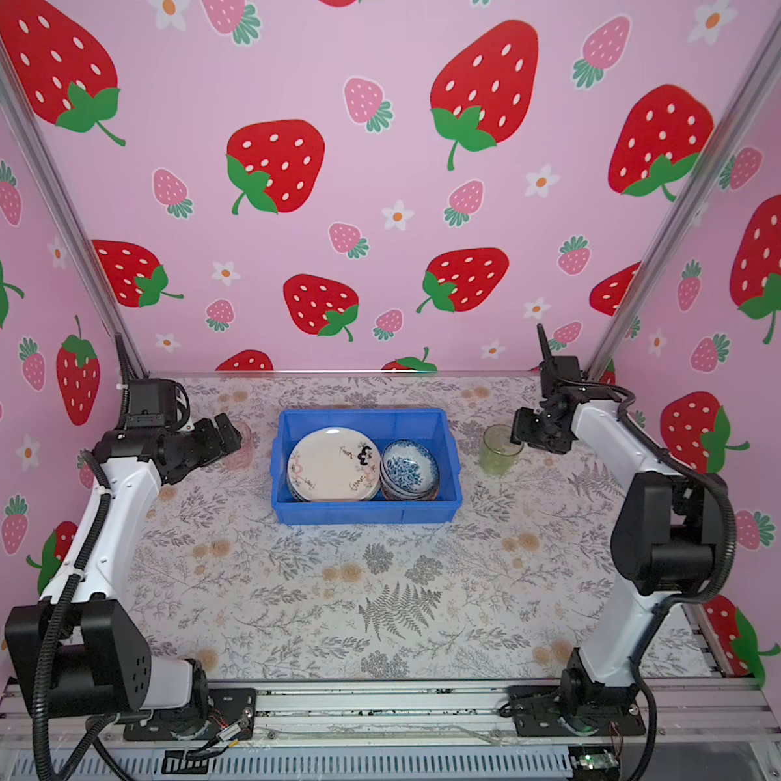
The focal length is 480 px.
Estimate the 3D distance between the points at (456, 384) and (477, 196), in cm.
45.8
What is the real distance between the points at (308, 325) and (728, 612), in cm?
101.4
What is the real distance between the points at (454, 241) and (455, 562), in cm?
65.7
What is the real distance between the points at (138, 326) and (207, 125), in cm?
50.2
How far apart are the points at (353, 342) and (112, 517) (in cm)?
81.9
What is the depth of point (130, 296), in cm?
109.1
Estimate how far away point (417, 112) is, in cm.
81.8
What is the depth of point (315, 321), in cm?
116.5
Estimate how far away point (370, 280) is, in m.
1.068
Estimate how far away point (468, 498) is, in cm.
101.1
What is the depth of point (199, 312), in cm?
113.0
